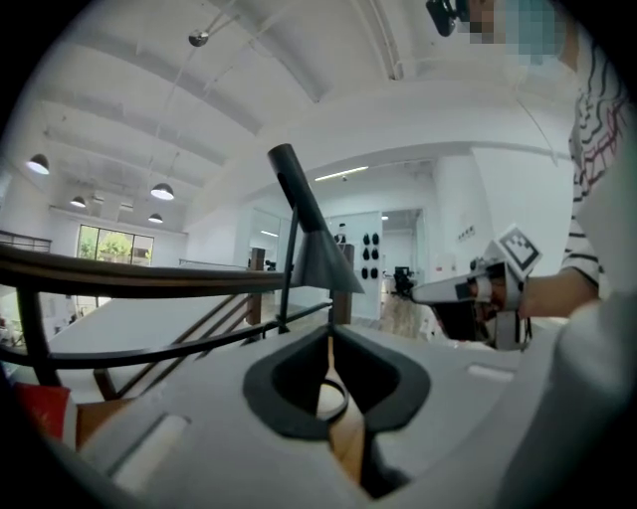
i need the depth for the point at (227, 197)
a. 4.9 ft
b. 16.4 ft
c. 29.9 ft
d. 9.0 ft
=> d.
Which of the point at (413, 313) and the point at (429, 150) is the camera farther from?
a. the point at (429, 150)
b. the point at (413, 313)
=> b.
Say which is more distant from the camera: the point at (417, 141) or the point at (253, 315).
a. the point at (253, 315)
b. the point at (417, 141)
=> a.
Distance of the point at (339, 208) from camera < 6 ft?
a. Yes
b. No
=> b.
